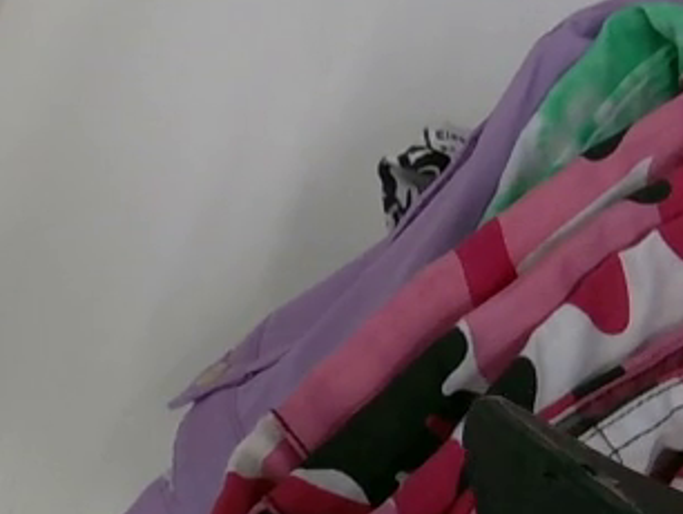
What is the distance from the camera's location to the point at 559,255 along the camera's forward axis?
258 mm

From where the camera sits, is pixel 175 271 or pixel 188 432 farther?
pixel 175 271

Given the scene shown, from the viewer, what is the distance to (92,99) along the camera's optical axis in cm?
46.6

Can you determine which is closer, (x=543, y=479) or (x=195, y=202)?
(x=543, y=479)

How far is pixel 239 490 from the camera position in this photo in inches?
9.04

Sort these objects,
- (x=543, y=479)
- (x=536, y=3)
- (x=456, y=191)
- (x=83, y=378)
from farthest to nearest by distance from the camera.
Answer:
(x=536, y=3)
(x=83, y=378)
(x=456, y=191)
(x=543, y=479)

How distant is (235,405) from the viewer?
313 millimetres

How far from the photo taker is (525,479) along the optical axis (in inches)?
4.91

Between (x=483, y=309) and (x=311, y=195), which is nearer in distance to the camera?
(x=483, y=309)

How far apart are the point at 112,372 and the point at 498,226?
0.241m

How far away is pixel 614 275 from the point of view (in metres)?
0.260

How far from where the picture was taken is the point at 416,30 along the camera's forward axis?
0.522 m

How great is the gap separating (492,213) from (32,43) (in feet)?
0.985

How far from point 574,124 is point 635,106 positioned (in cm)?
1.9

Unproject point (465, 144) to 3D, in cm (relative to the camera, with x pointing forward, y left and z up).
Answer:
(31.1, -4.2, 3.8)

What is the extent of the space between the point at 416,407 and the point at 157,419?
0.216m

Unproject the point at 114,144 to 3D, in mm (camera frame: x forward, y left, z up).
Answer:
(462, 122, 61)

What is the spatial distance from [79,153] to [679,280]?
0.310m

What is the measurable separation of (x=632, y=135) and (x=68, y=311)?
11.23 inches

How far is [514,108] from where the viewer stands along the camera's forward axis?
0.986 feet

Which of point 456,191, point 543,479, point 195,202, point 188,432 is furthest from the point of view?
point 195,202

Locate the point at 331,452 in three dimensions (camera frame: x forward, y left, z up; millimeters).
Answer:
(238, 3, -53)

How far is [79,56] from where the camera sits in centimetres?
47.1
